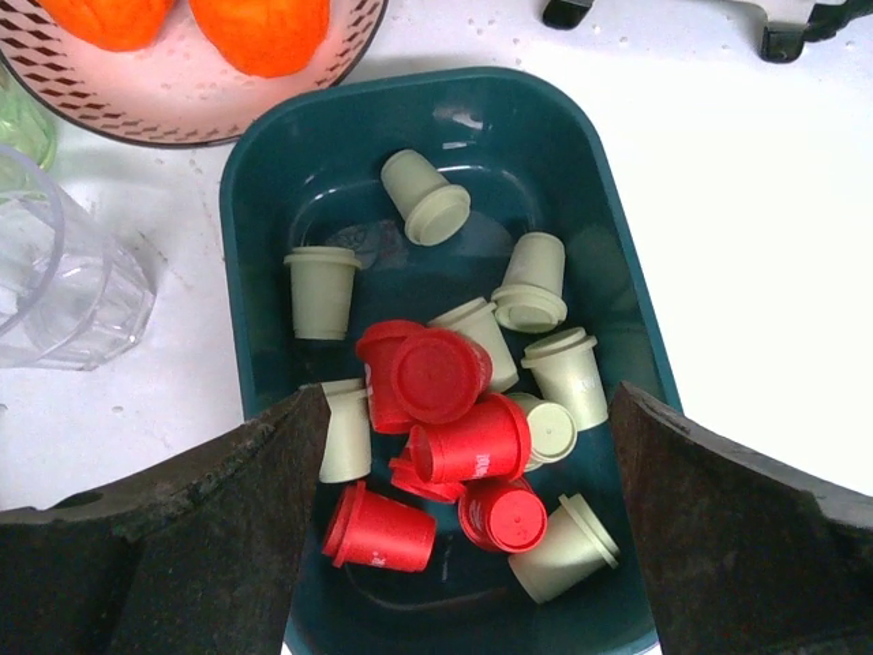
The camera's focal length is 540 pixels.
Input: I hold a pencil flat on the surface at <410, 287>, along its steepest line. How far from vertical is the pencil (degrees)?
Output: 89
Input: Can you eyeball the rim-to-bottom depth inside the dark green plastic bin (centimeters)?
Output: 6
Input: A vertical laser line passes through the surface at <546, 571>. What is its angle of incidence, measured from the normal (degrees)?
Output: 20
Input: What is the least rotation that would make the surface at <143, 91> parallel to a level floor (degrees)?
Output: 11
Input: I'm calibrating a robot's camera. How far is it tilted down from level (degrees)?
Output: 77
